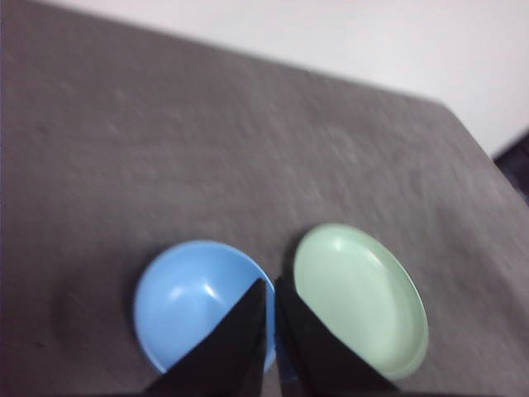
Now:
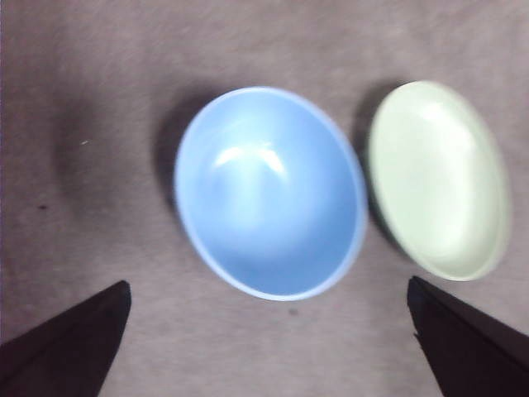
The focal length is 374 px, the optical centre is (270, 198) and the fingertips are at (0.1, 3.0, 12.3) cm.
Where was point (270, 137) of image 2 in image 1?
[211, 277]
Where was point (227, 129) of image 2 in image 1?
[177, 275]
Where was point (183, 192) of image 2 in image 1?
[141, 324]
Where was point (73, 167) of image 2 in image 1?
[63, 316]
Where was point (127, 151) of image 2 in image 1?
[103, 301]
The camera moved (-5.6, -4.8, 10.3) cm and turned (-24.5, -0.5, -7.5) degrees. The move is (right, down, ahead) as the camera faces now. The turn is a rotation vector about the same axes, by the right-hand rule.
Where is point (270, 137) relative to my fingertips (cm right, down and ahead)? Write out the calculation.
Same point in image 1: (211, 277)
Lens distortion: small
Without the rotation = (211, 277) rotated by (24.5, 0.5, 7.5) degrees = (215, 107)
Shift in x = 215 - 270 = -55 px
Pixels from centre = 215 - 270 = -55 px
Depth = (focal length * move right - pixels from centre * move ahead) / shift = (374 * (-5.6) - (-55) * 10.3) / (-55) = (-2094.4 - (-566.5)) / (-55) = -1527.9 / (-55) = 27.8 cm
Right of the camera = (x - centre x) * depth / focal length = (270 - 270) * 27.8 / 374 = 0.0 cm
Down from the camera = (y - centre y) * depth / focal length = (137 - 198) * 27.8 / 374 = -4.5 cm
From the fingertips = (right, down, depth) - fingertips = (0.0, -4.5, 27.8) - (0.1, 3.0, 12.3) = (-0.1, -7.5, 15.5) cm
Between the fingers? no
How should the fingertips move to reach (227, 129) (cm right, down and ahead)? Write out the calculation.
Same point in image 1: (177, 275)
Lens distortion: small
Without the rotation = (177, 275) rotated by (24.5, 0.5, 7.5) degrees = (181, 100)
Shift in x = 181 - 227 = -46 px
Pixels from centre = 181 - 270 = -89 px
Depth = (focal length * move right - pixels from centre * move ahead) / shift = (374 * (-5.6) - (-89) * 10.3) / (-46) = (-2094.4 - (-916.7)) / (-46) = -1177.7 / (-46) = 25.6 cm
Right of the camera = (x - centre x) * depth / focal length = (227 - 270) * 25.6 / 374 = -2.9 cm
Down from the camera = (y - centre y) * depth / focal length = (129 - 198) * 25.6 / 374 = -4.7 cm
From the fingertips = (right, down, depth) - fingertips = (-2.9, -4.7, 25.6) - (0.1, 3.0, 12.3) = (-3.0, -7.7, 13.3) cm
Between the fingers? no
